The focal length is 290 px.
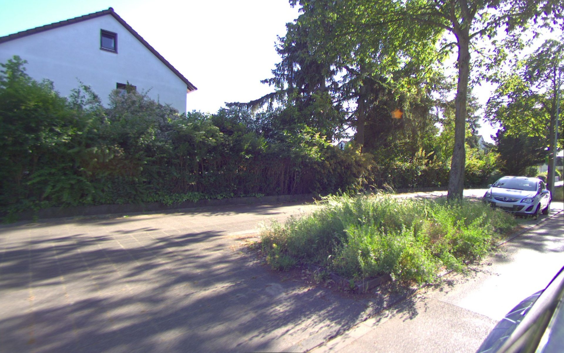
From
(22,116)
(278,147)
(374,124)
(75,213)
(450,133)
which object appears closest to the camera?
(22,116)

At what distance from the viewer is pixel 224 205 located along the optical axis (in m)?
9.68

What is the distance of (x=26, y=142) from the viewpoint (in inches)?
246

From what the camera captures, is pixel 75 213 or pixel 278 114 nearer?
pixel 75 213

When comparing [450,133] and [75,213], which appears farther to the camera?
[450,133]

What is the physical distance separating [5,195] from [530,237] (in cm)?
1232

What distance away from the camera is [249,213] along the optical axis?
8.32 meters

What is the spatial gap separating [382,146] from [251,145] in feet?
45.1

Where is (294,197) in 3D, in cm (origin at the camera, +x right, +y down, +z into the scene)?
(65, 96, 1195)

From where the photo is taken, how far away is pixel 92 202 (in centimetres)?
741

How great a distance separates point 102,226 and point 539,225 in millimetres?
12263

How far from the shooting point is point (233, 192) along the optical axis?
10298 mm

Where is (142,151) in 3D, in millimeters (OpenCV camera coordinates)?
(-3871, -601, 8311)

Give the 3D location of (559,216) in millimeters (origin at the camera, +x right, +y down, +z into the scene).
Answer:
(10815, 1622, 11198)

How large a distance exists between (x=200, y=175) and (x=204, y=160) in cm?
56

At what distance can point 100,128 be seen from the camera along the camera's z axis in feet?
24.9

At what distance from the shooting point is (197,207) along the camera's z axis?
8991 millimetres

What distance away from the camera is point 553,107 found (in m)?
20.3

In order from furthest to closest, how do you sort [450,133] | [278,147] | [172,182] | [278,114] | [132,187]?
1. [450,133]
2. [278,114]
3. [278,147]
4. [172,182]
5. [132,187]

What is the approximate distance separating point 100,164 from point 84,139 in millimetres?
741

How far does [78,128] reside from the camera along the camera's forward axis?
717 cm

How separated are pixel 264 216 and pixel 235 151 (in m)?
2.96

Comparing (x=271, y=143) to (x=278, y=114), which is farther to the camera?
(x=278, y=114)
